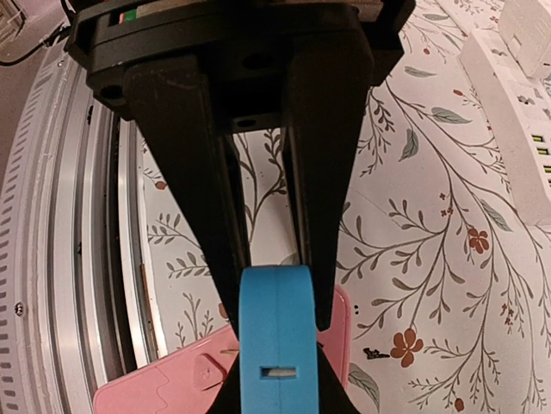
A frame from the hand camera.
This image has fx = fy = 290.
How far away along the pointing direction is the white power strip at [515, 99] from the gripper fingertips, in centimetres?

9.4 centimetres along the approach axis.

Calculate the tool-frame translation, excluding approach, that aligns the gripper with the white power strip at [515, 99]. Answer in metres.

It's 0.157 metres to the right and 0.091 metres up.

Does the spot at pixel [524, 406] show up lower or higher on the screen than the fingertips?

In the photo, the spot at pixel [524, 406] appears lower than the fingertips.

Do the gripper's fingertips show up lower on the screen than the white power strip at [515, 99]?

Yes.

